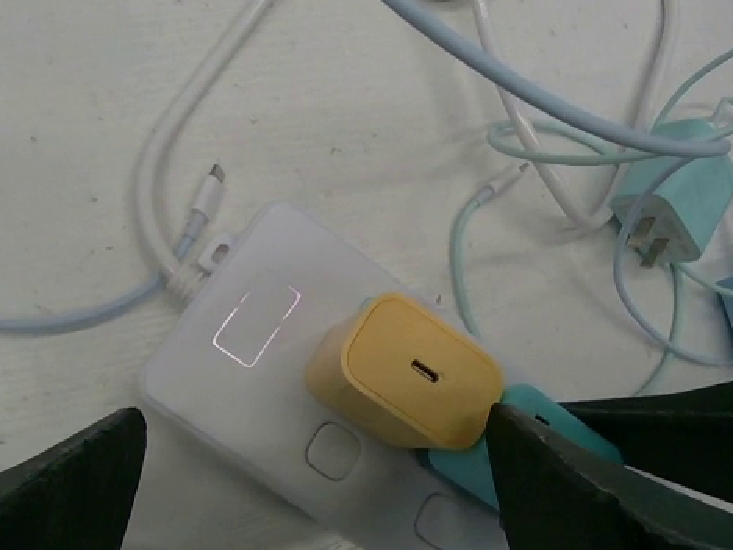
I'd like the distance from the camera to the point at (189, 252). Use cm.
21.2 centimeters
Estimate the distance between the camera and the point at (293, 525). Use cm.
20.2 centimeters
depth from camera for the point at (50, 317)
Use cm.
19.3 centimeters
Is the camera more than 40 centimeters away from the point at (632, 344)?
No
